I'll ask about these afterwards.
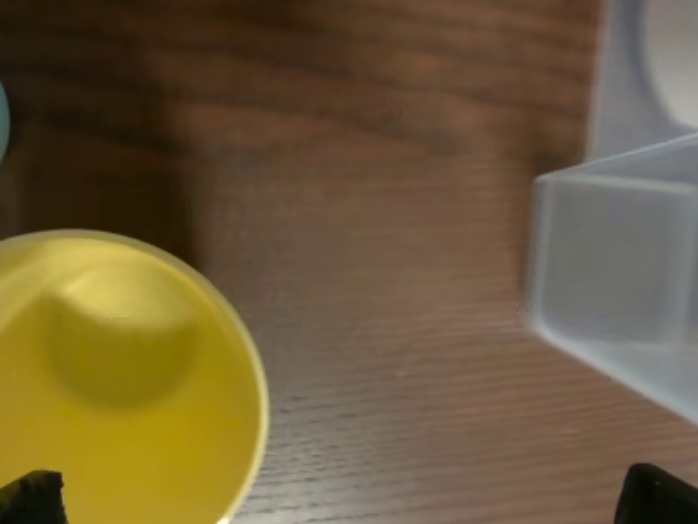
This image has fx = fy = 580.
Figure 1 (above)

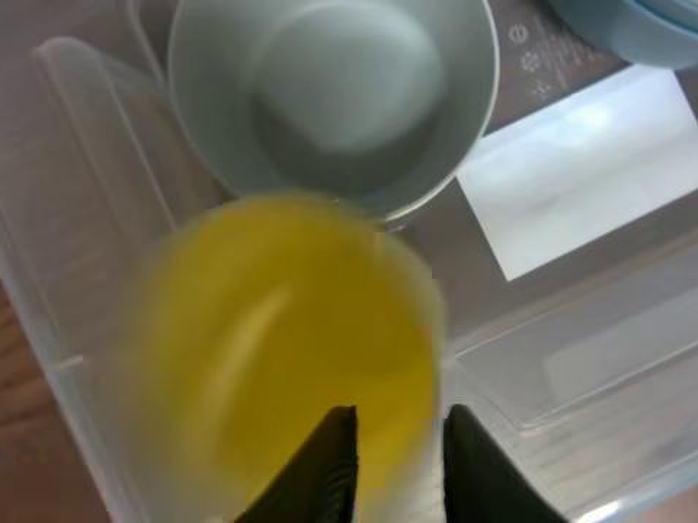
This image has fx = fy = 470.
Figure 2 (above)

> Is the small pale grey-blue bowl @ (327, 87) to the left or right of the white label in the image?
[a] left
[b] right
a
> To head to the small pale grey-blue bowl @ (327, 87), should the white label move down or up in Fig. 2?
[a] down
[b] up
b
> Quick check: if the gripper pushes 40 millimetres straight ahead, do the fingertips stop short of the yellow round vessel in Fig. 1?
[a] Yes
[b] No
a
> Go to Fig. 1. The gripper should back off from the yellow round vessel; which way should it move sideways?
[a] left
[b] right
b
